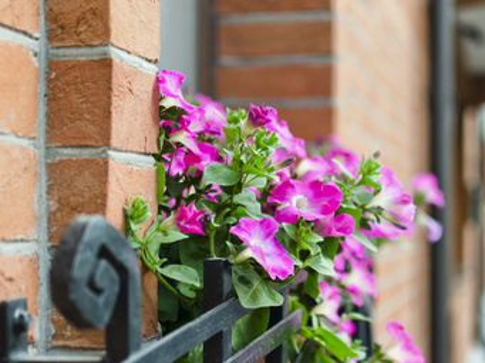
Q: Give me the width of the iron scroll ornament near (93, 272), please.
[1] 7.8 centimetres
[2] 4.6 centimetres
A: [1] 7.8 centimetres
